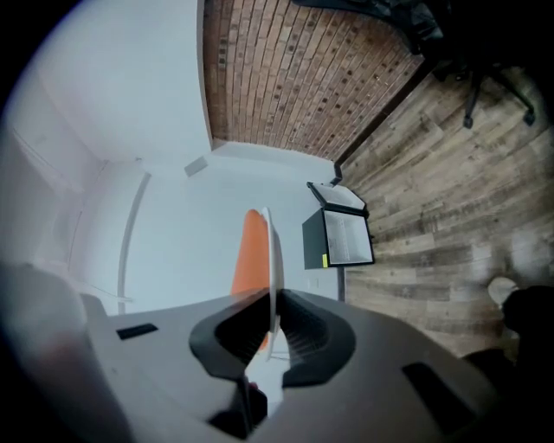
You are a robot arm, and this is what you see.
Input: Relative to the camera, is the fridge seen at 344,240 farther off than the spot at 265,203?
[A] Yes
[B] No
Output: [B]
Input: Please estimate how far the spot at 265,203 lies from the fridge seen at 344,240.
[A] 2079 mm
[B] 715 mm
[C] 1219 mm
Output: [B]
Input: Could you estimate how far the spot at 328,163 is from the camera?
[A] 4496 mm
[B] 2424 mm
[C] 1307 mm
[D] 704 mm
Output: [C]
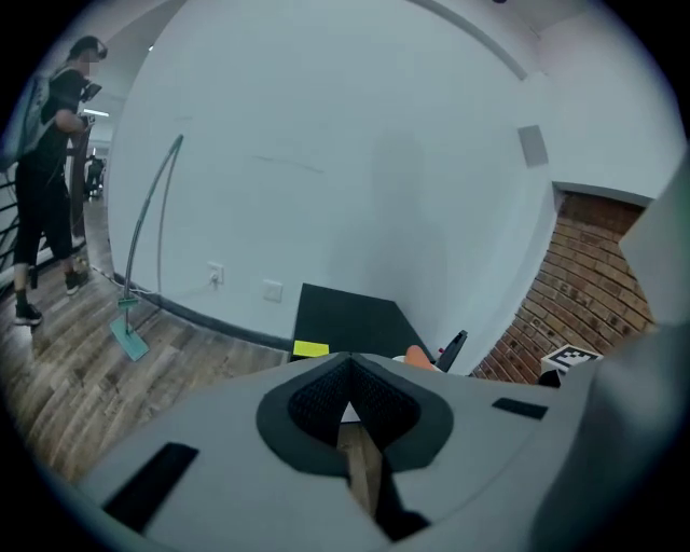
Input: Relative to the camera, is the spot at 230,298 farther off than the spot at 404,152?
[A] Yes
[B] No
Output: [A]
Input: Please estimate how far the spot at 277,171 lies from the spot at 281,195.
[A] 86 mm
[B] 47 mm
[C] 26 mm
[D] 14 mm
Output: [A]
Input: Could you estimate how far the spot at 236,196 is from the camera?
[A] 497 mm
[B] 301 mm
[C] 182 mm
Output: [A]
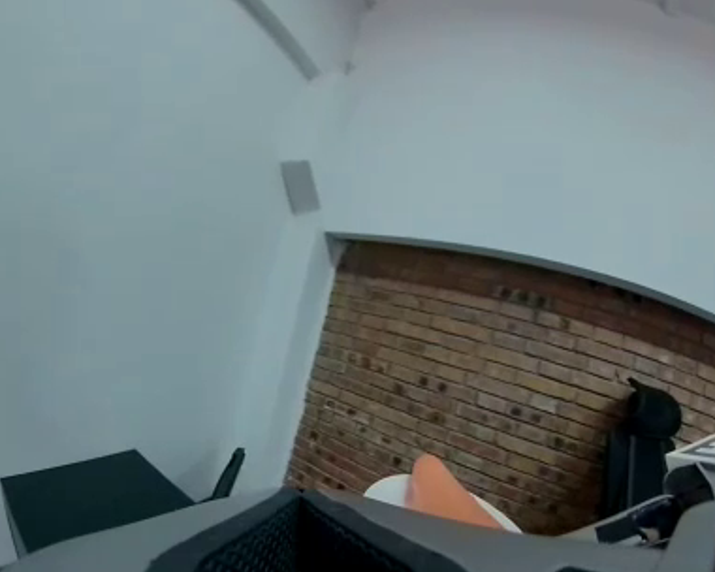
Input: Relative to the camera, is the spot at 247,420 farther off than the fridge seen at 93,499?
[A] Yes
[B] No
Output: [A]
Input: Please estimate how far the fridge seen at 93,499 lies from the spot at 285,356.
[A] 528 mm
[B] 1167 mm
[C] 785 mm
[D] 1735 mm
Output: [C]
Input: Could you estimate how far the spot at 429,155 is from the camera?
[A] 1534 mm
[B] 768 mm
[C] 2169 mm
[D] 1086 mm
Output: [D]
